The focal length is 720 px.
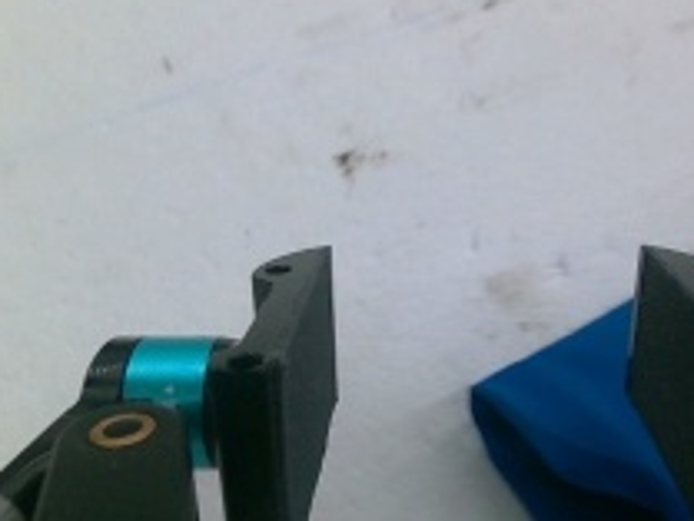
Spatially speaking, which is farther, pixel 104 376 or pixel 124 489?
pixel 104 376

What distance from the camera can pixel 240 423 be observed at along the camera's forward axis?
79 mm

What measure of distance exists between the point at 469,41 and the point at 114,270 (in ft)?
0.38

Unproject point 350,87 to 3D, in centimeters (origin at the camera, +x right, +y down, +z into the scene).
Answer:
(0.2, -4.6, 19.6)

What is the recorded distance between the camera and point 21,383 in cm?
14.9

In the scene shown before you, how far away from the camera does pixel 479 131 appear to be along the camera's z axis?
7.40 inches

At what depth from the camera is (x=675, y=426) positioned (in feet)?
0.30

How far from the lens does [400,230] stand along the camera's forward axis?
17.0cm

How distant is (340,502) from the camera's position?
134 millimetres

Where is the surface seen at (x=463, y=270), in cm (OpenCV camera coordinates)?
(2.7, 0.2, 16.4)

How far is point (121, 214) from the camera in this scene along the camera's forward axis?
172 mm

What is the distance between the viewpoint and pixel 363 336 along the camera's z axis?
15.4 cm

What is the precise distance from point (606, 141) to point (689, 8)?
0.07 m

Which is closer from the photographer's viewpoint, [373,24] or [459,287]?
[459,287]

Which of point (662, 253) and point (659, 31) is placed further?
point (659, 31)

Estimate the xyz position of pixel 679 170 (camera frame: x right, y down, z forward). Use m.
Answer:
(0.086, -0.023, 0.180)

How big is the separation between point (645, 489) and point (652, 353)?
0.04 m

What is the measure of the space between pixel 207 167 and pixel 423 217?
0.05 metres

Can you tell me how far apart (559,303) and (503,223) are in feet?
0.08

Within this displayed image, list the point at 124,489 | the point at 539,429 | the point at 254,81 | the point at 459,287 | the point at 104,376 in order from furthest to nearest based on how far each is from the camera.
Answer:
the point at 254,81, the point at 459,287, the point at 539,429, the point at 104,376, the point at 124,489

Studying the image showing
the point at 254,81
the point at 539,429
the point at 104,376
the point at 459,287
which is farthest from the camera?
the point at 254,81

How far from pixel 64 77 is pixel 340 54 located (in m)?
0.07

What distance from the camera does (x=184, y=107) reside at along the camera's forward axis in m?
0.19
